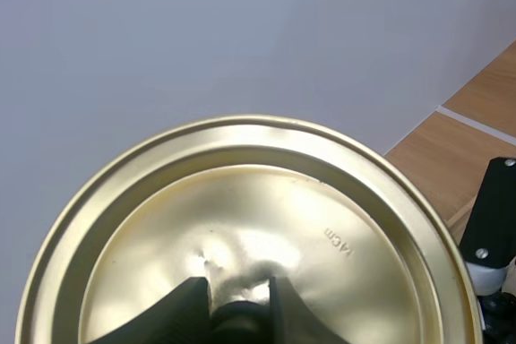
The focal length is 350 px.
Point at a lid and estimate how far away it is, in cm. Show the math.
Position in the image: (238, 201)
Endpoints: (50, 231), (468, 280)
Span in pixels = √((468 − 50)² + (280 − 231)²) = 421 px
Real span ≈ 16.2 cm
Depth = focal length × real span ÷ span in pixels = 350 × 16.2 ÷ 421 = 13.5 cm
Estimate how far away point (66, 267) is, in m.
0.136
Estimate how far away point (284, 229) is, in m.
0.143
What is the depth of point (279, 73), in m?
0.350
